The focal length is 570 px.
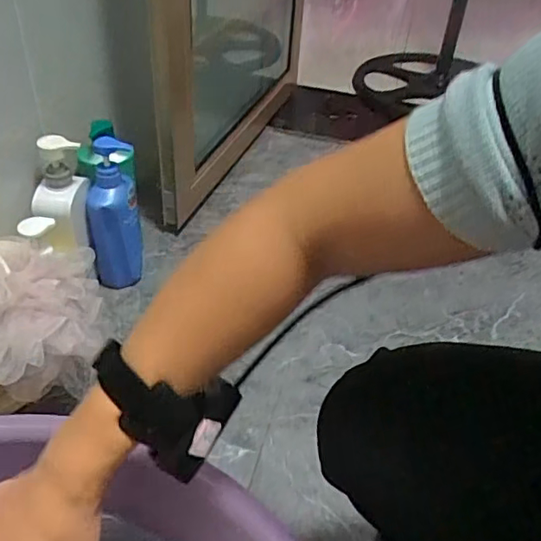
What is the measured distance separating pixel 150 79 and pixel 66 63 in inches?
5.09

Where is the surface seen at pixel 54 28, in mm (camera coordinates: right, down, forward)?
(-259, -290, 682)

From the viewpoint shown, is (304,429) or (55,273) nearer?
(55,273)

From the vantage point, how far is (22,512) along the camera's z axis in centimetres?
33.0

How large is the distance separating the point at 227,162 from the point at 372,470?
0.81m

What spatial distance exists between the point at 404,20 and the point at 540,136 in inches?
87.73

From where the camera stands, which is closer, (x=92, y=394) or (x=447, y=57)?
(x=92, y=394)

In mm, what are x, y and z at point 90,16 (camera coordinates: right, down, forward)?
(-203, -286, 645)

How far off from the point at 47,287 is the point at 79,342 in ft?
0.23

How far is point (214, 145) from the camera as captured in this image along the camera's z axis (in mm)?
1030

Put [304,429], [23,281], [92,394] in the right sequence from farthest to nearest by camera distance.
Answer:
[304,429] > [23,281] > [92,394]

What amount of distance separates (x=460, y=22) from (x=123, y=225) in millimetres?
1014

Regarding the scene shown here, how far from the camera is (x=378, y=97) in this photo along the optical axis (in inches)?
60.23

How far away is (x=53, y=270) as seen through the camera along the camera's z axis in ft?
2.09

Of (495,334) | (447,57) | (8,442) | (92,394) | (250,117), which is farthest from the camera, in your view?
(447,57)

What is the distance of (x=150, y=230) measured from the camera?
1.02 m

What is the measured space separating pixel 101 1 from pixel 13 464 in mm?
469

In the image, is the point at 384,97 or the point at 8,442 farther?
the point at 384,97

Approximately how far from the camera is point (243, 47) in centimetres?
144.0

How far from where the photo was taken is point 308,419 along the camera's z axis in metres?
0.77

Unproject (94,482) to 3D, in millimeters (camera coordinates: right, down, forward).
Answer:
(-100, 121, 325)

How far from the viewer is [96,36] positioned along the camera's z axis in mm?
698

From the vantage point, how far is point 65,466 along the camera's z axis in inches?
12.78
